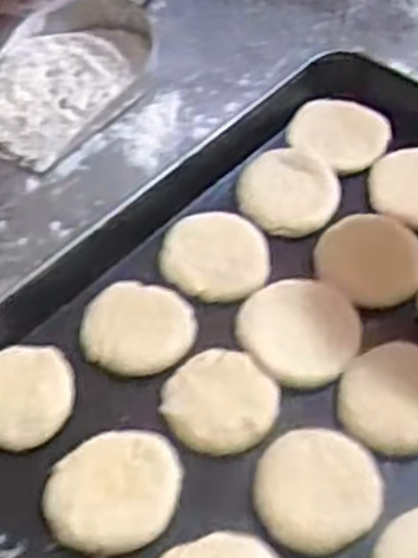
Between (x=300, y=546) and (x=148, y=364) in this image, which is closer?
(x=300, y=546)

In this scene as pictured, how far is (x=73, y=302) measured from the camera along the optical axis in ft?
2.410

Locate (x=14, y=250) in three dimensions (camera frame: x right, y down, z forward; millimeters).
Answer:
(-162, -24, 767)

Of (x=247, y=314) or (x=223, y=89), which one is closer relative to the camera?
(x=247, y=314)

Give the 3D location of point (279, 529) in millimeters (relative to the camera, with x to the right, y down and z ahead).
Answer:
(43, 153, 593)

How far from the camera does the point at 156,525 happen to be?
0.599m

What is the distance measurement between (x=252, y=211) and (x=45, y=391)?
0.226m

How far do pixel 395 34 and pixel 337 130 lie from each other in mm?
172

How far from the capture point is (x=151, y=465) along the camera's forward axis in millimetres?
625

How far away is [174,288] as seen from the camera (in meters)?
0.717

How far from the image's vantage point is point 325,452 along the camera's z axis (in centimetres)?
62.2

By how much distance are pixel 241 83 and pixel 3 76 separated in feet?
0.759

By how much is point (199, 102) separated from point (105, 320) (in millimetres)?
272

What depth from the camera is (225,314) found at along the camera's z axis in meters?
0.706

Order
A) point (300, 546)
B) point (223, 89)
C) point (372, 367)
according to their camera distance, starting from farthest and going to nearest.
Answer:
point (223, 89) > point (372, 367) > point (300, 546)

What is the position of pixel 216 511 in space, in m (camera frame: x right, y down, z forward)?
(0.005, 0.146, 0.609)

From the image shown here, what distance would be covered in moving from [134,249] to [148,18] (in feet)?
1.025

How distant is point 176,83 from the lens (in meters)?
0.877

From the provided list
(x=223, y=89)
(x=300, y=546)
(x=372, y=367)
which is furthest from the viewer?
(x=223, y=89)

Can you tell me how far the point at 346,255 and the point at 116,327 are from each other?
0.187 metres

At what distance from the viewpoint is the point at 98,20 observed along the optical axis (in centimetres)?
91.9

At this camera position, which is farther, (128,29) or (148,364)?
(128,29)

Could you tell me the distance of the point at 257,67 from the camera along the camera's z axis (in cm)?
89.7
